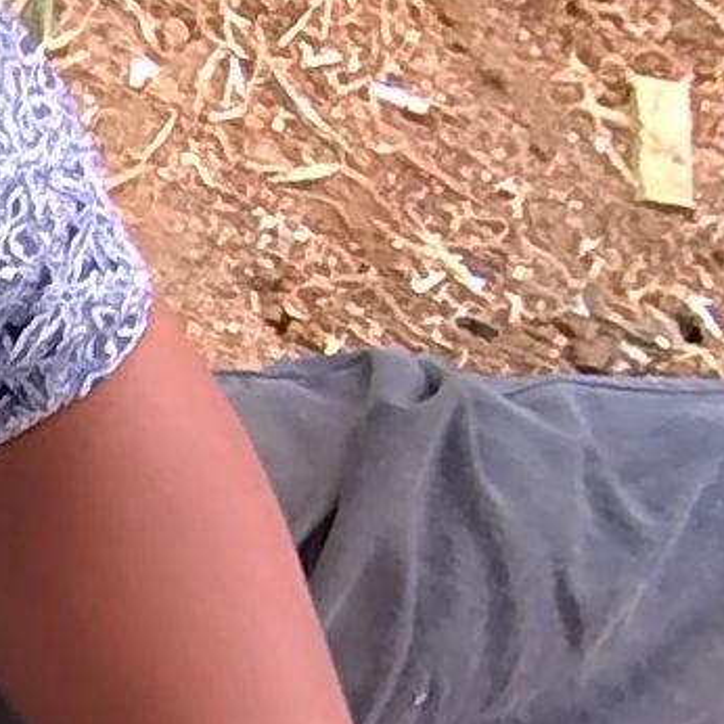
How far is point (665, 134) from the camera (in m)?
0.779
